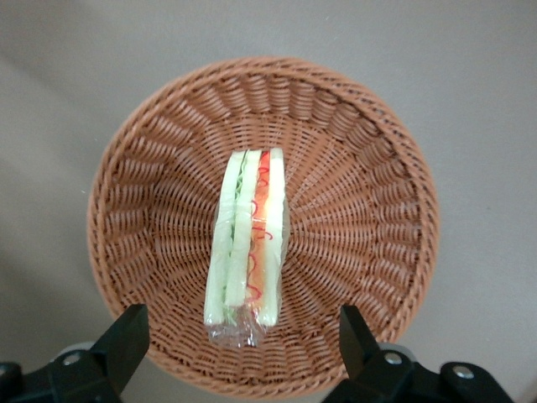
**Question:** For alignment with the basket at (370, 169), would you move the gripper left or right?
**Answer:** Confirmed: right.

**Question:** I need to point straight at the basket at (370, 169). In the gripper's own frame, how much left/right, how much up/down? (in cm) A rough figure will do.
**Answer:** The alignment correction needed for the basket at (370, 169) in the end effector's frame is 10 cm to the right and 6 cm up.

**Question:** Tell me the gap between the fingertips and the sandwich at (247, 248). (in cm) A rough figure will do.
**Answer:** The fingertips are 7 cm from the sandwich at (247, 248).

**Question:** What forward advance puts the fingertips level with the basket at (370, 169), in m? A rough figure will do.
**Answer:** Around 0.15 m to go.

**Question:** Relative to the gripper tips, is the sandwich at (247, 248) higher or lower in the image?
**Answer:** The sandwich at (247, 248) is higher in the image.

